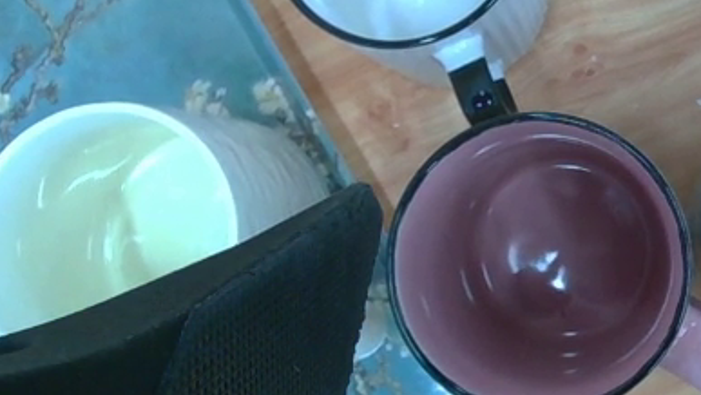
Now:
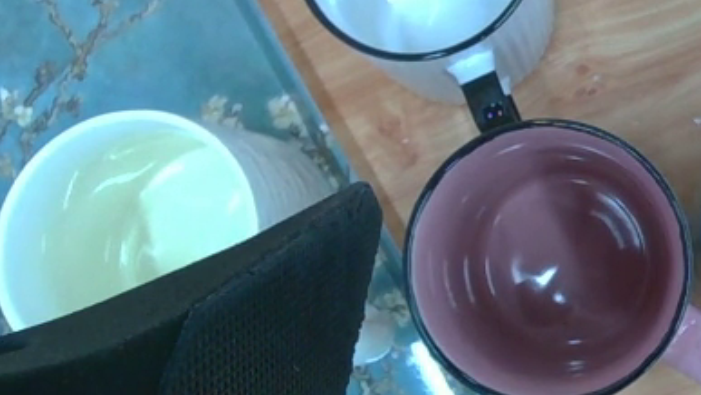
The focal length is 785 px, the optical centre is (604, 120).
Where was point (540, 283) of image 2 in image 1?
[539, 268]
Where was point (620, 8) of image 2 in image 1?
out of view
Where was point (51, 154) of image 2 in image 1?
[22, 149]
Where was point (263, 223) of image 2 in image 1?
[245, 216]
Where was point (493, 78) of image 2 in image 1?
[482, 65]
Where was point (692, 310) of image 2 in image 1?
[693, 311]
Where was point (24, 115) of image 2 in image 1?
[1, 101]
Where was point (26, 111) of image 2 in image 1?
[3, 97]
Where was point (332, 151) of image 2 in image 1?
[319, 138]
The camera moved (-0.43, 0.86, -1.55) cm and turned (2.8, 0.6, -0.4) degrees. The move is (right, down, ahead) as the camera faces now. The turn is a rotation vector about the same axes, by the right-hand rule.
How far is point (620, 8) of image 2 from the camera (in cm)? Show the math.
Same point in image 1: out of view, so can't triangulate
Estimated depth ≈ 37.0 cm
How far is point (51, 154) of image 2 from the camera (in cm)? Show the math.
Same point in image 1: (22, 149)
Lens distortion: too large to triangulate
Estimated depth ≈ 26.5 cm
